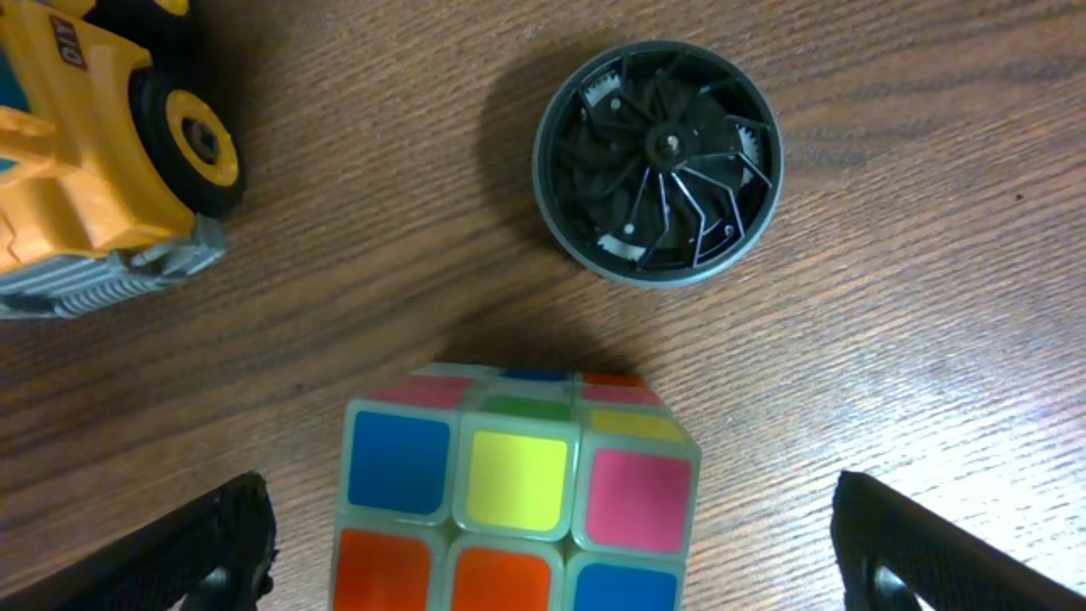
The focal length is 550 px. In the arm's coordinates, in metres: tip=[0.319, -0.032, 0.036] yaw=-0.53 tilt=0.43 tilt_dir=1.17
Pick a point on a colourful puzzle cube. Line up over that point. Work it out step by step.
Colourful puzzle cube: at (518, 423)
Where the gripper would land: (537, 505)
Gap right in the picture: about -0.003 m
Gap up in the picture: about 0.017 m
Picture right, in the arm's axes = (cos(yaw), sin(yaw)) = (cos(-0.53), sin(-0.53)) = (0.863, -0.506)
Picture up, in the arm's axes = (-sin(yaw), cos(yaw)) = (0.506, 0.863)
Move = gap right * picture right + gap up * picture up = -0.003 * (0.863, -0.506) + 0.017 * (0.506, 0.863) = (0.006, 0.016) m
Target = tip + move = (0.319, -0.032) + (0.006, 0.016) = (0.325, -0.016) m
Length of the move = sqrt(0.006^2 + 0.016^2) = 0.017 m
Lined up already (within 0.02 m)? 0.017 < 0.02, so yes
